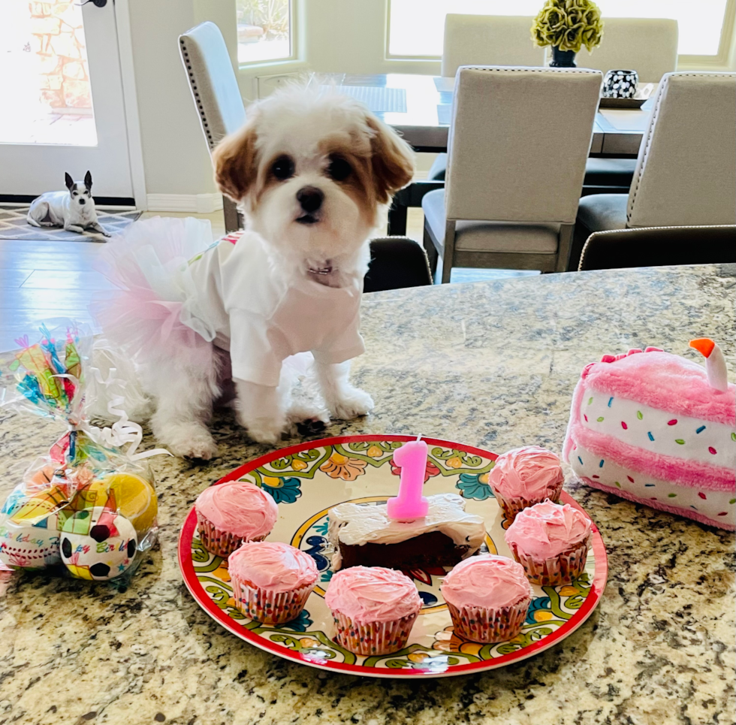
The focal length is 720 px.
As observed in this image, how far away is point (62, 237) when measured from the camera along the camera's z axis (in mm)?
4250

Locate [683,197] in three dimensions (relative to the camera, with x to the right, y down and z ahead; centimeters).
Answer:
(120, -63, 276)

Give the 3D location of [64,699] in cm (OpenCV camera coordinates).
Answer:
(-23, 26, 55)

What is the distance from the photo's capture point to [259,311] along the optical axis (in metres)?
1.09

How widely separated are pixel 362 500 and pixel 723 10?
567 centimetres

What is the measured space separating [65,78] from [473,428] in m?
4.57

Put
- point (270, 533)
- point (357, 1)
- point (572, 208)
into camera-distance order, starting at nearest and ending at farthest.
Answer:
point (270, 533) → point (572, 208) → point (357, 1)

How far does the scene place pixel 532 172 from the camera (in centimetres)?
274

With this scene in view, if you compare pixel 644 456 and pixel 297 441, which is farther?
pixel 297 441

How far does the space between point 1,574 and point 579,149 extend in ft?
8.18

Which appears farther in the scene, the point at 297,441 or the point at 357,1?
the point at 357,1

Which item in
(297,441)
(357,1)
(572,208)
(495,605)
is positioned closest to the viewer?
(495,605)

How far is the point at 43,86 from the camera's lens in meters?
4.63

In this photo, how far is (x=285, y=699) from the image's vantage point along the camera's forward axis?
1.84ft

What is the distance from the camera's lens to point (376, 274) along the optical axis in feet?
5.30

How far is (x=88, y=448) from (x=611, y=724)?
52 cm

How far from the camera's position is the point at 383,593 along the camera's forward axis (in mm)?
588

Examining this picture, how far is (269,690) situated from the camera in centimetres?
57

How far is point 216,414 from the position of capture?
3.85ft

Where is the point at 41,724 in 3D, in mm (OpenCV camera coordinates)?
(-239, 265, 530)

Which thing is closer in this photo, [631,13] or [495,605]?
[495,605]

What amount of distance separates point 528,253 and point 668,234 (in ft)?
4.44

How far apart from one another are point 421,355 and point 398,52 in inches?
188
